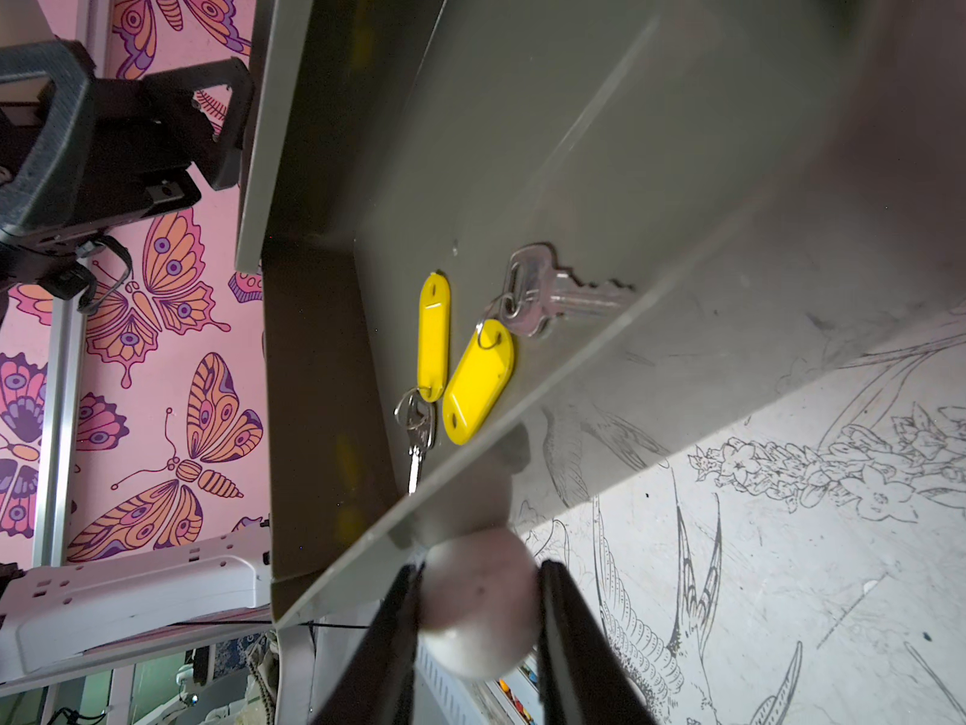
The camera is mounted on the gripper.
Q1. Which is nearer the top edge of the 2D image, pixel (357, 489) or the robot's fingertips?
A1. pixel (357, 489)

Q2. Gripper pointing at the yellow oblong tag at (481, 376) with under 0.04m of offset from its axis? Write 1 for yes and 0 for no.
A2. 1

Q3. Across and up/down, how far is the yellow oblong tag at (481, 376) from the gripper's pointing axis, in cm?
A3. 0.1cm left, 2.1cm up

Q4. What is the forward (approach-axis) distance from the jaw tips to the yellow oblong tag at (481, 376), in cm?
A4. 5.7cm

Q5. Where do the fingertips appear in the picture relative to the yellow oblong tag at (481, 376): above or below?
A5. below

